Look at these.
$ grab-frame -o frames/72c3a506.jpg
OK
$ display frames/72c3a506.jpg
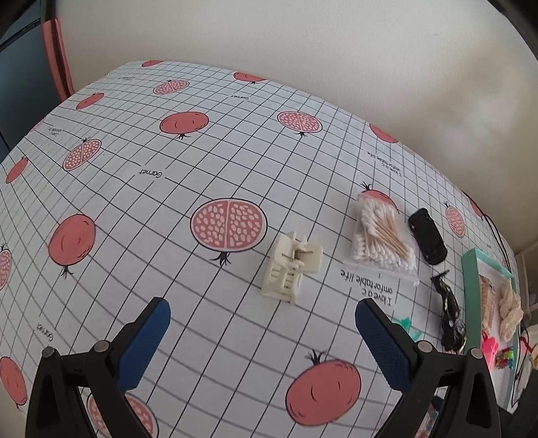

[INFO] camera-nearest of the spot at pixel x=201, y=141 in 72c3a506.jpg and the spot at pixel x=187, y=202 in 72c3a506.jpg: The spot at pixel x=187, y=202 in 72c3a506.jpg.
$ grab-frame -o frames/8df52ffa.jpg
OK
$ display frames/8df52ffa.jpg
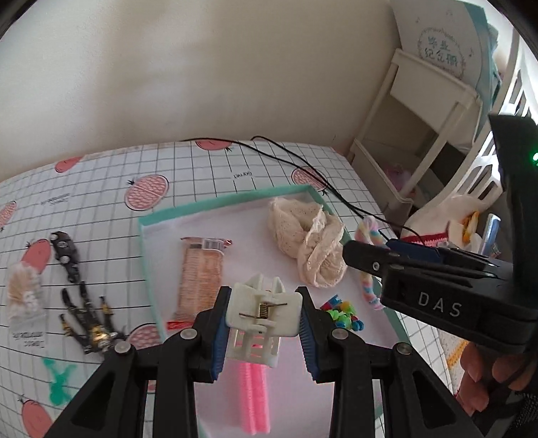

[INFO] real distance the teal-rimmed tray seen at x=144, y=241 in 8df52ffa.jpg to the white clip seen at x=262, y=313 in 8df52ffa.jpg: 180 millimeters.
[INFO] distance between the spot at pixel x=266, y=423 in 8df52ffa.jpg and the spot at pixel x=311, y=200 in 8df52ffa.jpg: 275 millimeters.
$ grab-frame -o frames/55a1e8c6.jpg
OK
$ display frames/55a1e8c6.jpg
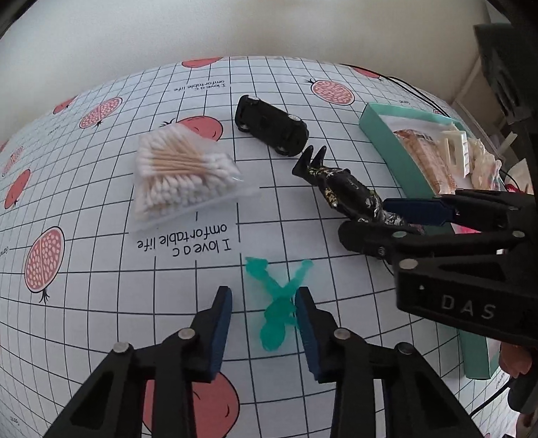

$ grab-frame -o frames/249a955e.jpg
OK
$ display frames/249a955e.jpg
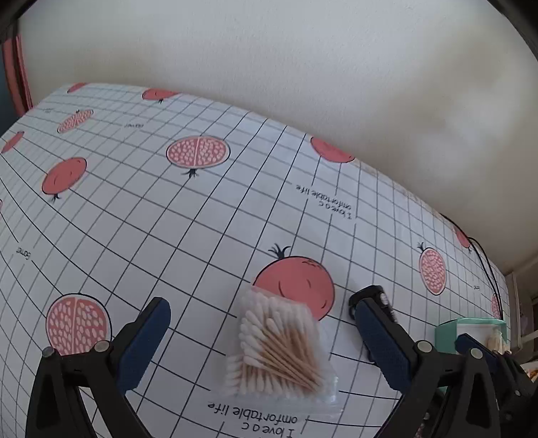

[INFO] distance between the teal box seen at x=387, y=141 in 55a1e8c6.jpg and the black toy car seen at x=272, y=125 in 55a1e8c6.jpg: 113 millimeters.
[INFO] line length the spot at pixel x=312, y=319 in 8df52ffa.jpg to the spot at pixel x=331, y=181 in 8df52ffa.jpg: 329 millimeters.
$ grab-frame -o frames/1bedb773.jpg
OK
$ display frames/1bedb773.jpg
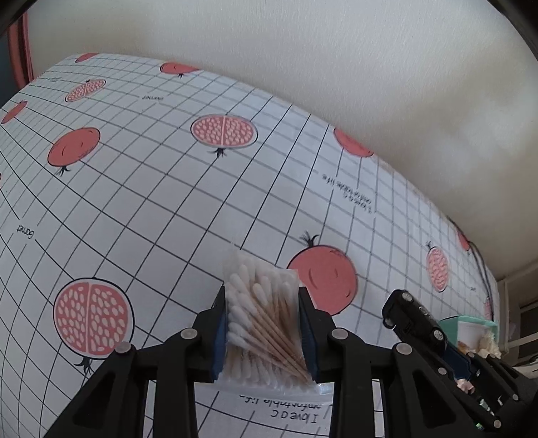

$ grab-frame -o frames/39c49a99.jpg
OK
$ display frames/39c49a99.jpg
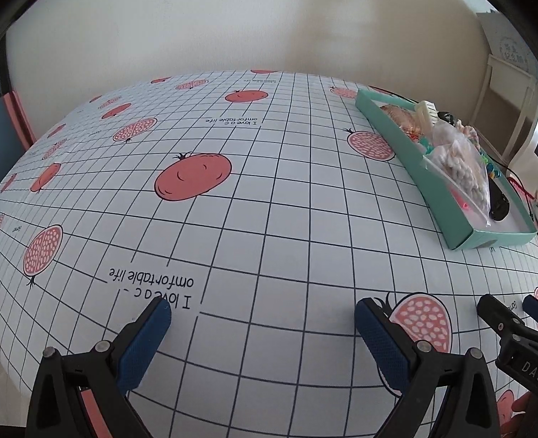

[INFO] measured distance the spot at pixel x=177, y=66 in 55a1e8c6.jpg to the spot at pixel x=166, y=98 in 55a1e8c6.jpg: 116 millimeters.
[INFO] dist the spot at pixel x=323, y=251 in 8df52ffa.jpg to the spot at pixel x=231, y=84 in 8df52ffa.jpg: 351 millimeters.
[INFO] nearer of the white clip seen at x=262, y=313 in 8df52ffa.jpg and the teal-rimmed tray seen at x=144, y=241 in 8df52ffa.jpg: The white clip.
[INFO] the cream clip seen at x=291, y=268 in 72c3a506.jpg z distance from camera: 152 millimeters.
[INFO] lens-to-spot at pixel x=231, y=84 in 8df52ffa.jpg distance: 364 millimeters.
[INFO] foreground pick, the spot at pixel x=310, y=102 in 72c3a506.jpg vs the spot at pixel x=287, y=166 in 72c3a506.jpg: The spot at pixel x=287, y=166 in 72c3a506.jpg.
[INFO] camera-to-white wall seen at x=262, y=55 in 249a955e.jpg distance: 285 millimeters.
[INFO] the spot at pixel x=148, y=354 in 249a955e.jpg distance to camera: 71 millimeters.
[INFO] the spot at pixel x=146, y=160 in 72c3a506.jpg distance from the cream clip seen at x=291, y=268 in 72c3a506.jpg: 215 millimeters.
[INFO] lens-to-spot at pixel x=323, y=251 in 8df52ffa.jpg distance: 218 millimeters.
